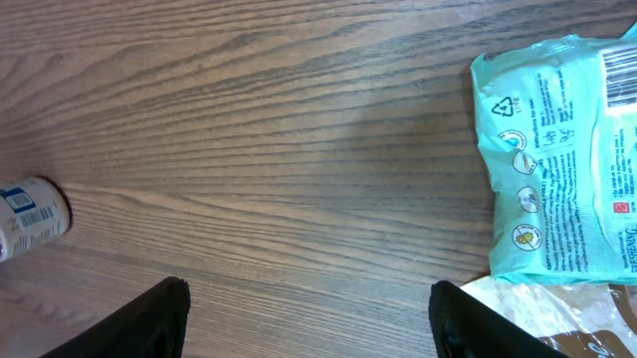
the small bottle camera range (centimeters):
29
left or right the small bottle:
left
